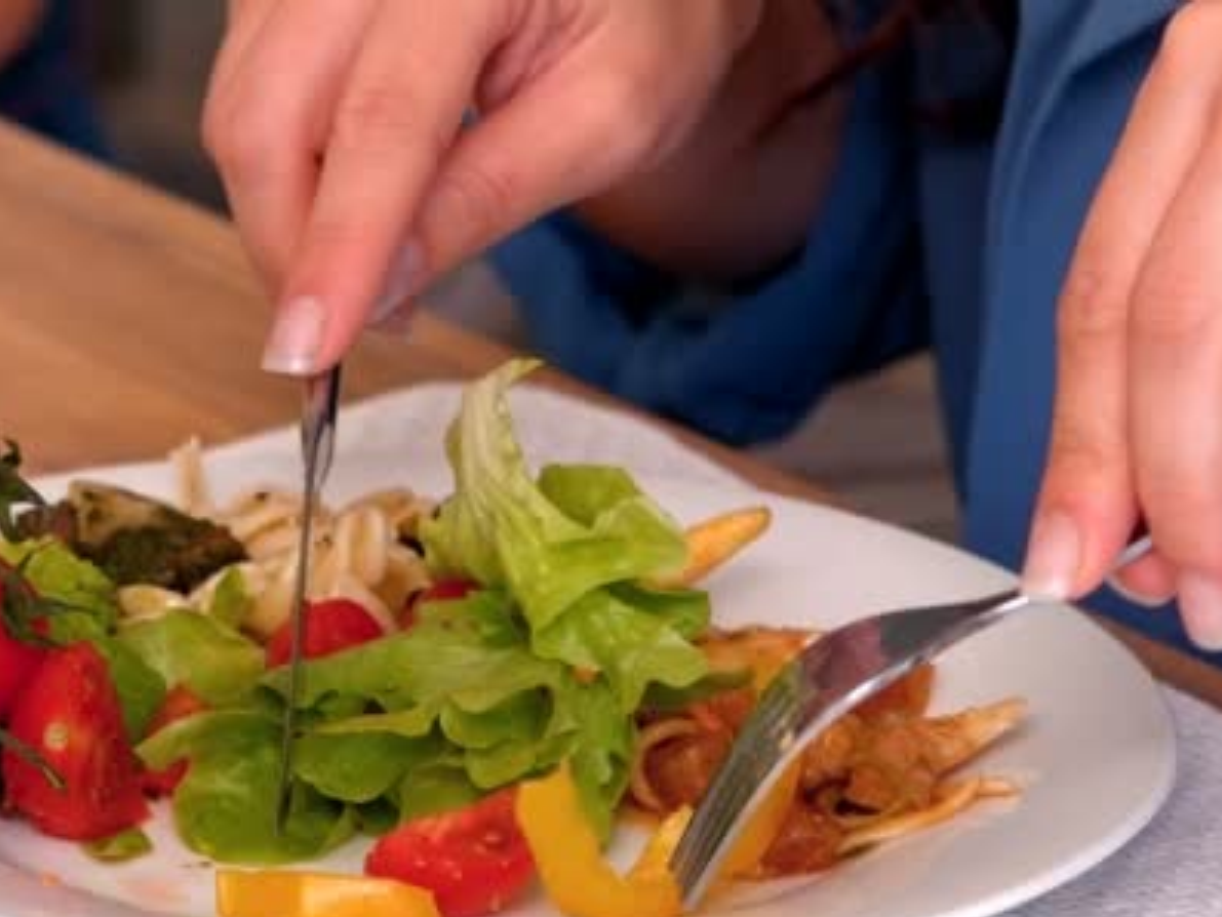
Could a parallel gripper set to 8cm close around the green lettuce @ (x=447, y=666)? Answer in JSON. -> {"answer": false}
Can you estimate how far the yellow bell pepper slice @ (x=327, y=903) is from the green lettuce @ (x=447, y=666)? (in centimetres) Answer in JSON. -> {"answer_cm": 7.0}
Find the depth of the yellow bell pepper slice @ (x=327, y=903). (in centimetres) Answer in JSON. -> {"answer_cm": 77.4}
